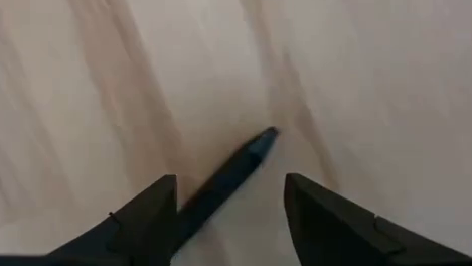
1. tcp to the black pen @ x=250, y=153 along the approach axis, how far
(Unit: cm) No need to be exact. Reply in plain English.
Only counting the approach direction, the black pen @ x=250, y=153 is forward of the fingertip plane by 1 centimetre.
